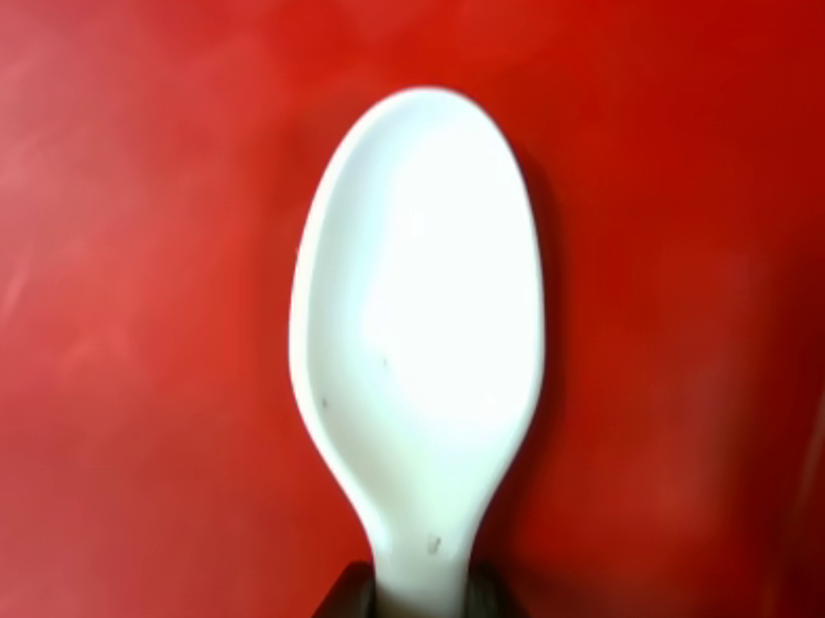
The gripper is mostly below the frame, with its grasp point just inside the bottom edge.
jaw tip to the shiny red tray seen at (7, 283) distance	72 millimetres
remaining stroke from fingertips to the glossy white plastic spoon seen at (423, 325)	12 millimetres
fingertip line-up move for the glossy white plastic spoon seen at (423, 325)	1 millimetre right; 35 millimetres up
